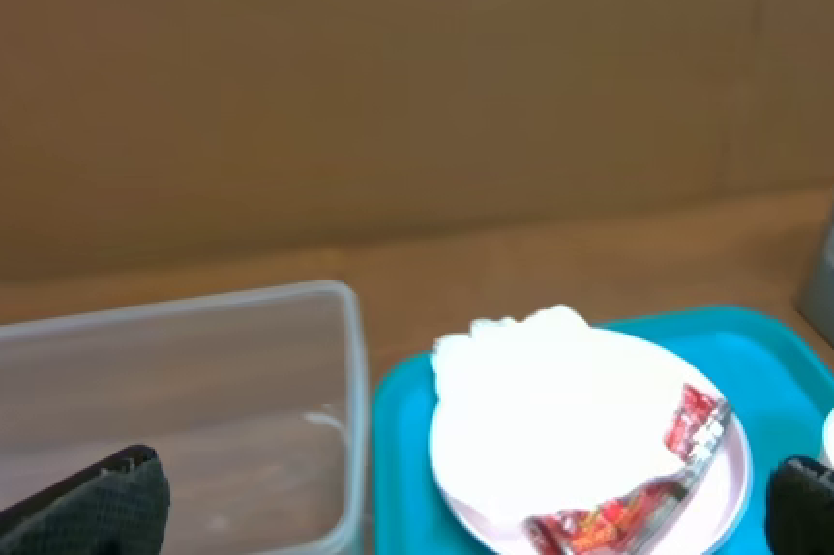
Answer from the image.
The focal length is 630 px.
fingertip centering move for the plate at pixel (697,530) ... Right by 125 millimeters, down by 212 millimeters.
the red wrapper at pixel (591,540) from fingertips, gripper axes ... Right by 63 millimeters, down by 200 millimeters, forward by 156 millimeters.
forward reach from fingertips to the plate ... 171 millimeters.
